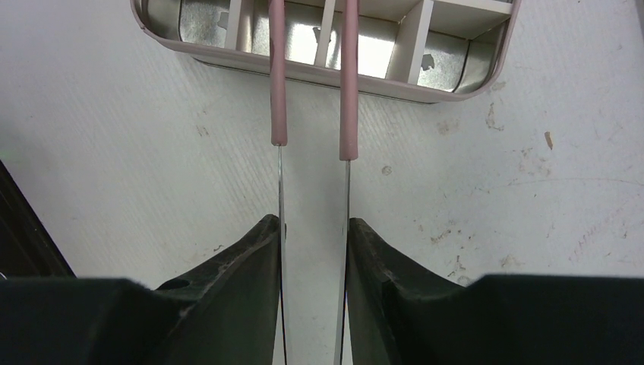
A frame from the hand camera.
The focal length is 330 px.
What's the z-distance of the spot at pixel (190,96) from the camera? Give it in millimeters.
217 mm
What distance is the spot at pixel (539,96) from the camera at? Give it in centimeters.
21.3 cm
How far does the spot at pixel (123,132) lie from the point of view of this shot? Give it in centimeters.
22.2 cm
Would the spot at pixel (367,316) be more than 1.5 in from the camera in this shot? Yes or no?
yes
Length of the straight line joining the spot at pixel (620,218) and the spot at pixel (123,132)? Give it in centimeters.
34.8 cm
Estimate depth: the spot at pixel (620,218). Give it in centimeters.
22.7 cm
